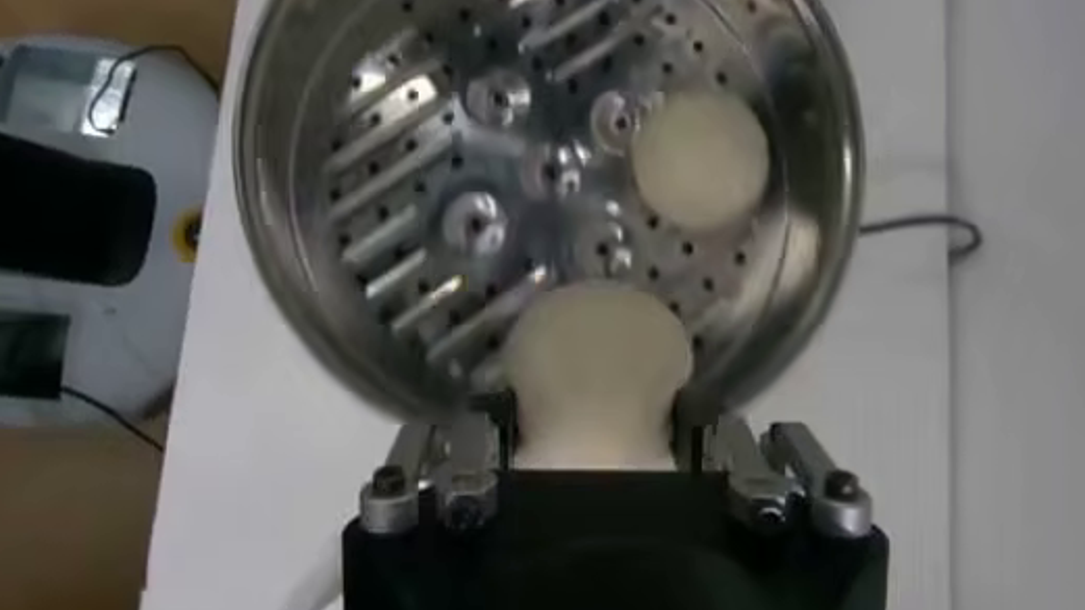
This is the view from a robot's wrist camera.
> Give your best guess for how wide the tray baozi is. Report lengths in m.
0.07 metres.
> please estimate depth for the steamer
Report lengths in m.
0.38 metres.
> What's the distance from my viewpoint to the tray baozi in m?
0.36 metres.
